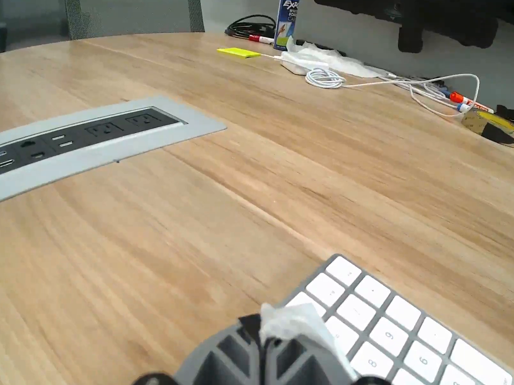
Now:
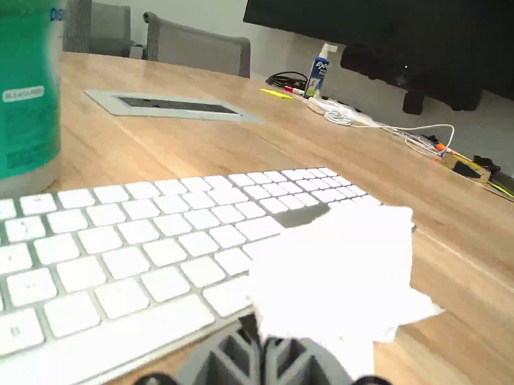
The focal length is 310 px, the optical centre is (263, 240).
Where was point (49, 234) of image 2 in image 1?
out of view
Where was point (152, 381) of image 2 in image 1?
on the gripper
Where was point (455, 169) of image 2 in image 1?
[485, 133]
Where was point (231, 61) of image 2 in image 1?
[177, 14]
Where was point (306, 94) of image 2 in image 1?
[276, 44]
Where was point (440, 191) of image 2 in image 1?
[495, 205]
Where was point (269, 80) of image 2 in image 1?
[228, 31]
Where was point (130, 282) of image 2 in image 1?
out of view
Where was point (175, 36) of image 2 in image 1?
[100, 1]
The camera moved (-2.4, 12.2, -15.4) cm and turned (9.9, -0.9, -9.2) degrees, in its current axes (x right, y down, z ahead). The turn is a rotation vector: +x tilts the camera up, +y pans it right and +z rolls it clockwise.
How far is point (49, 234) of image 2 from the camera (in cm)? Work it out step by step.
Match in image 1: out of view, so can't triangulate
Depth by eye: about 13.0 cm
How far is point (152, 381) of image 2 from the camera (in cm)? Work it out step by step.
Match in image 1: it moves with the camera, so can't triangulate
Depth by eye: about 7.7 cm
